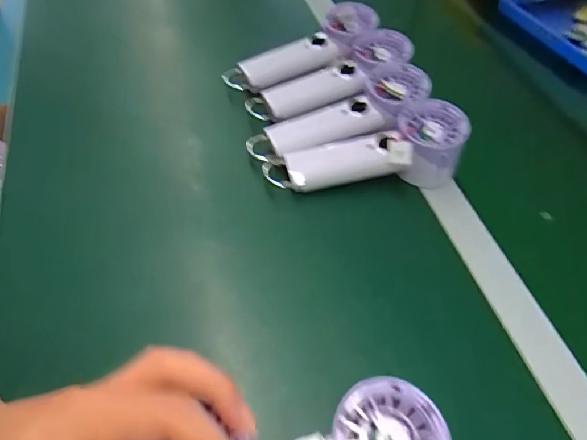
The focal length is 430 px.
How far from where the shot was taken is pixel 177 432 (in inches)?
6.91

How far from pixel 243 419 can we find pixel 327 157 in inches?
10.99

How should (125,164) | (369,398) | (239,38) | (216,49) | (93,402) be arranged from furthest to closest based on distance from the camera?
(125,164), (216,49), (239,38), (369,398), (93,402)

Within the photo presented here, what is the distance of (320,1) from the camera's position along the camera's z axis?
732 millimetres

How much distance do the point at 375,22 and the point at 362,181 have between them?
7.45 inches

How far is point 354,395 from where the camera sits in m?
0.256

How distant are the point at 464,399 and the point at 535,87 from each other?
0.387 metres

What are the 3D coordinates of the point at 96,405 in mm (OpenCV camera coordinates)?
(-81, 76, 177)

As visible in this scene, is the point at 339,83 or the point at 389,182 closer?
the point at 389,182

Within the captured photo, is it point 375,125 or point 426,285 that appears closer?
point 375,125

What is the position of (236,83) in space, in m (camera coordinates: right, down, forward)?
(-0.068, -0.165, 0.516)

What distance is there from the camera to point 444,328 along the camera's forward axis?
0.484 m

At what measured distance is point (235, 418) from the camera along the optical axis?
0.195m

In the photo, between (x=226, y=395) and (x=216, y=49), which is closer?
(x=226, y=395)

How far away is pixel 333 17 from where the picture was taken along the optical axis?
0.507 m

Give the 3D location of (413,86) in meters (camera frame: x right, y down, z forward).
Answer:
(0.117, -0.129, 0.416)

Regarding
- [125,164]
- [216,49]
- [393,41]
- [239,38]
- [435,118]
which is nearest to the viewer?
[435,118]

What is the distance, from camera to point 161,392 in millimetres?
185

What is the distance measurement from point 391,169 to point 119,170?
2.144 meters

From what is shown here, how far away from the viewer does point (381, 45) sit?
464 millimetres

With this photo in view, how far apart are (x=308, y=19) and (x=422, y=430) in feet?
2.436

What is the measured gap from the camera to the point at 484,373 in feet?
1.498

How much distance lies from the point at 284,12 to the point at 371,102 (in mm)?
544
